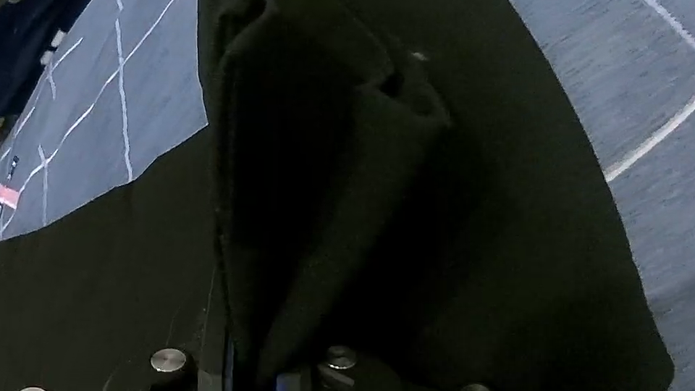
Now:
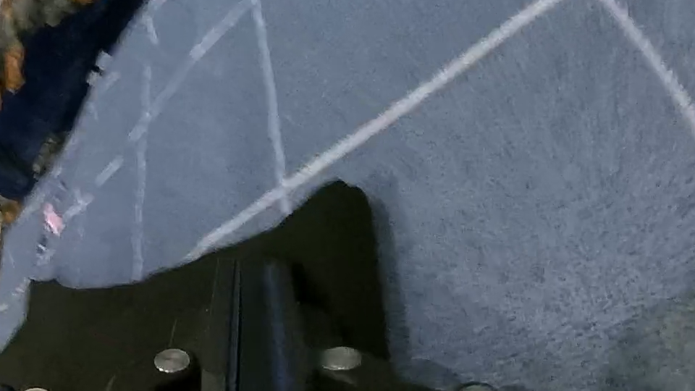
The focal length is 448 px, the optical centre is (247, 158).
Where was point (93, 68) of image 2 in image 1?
[47, 47]
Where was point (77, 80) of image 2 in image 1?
[31, 59]
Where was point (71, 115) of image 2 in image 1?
[21, 97]
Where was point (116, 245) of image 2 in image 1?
[98, 170]
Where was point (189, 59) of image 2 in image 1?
[166, 4]
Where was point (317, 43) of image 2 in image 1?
out of view
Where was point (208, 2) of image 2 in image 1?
out of view
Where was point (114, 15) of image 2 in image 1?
out of view
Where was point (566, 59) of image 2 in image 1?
out of view
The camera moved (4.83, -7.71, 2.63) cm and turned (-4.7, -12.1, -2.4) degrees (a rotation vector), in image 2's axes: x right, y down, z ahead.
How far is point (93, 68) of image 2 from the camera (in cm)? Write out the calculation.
Match in image 1: (47, 47)
Lens distortion: too large to triangulate
Depth by eye ≈ 47.1 cm
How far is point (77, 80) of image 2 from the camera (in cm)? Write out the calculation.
Match in image 1: (31, 59)
Lens distortion: too large to triangulate
Depth by eye ≈ 47.6 cm
